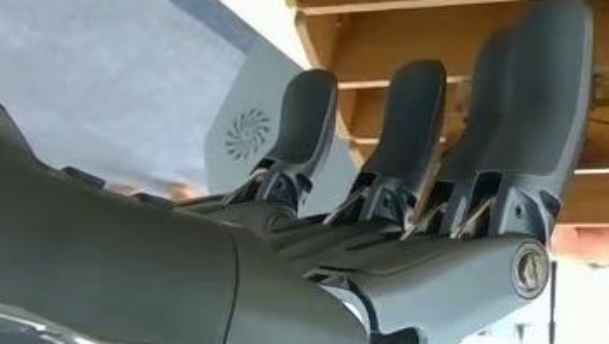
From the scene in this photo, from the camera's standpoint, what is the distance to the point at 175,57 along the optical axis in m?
2.22

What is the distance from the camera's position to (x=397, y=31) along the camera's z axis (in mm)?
225

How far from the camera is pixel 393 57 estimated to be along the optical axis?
224mm

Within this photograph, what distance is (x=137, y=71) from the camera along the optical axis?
2.35m

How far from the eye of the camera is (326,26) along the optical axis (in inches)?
8.96

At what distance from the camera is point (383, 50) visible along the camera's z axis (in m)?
0.23

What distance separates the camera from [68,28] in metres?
2.15
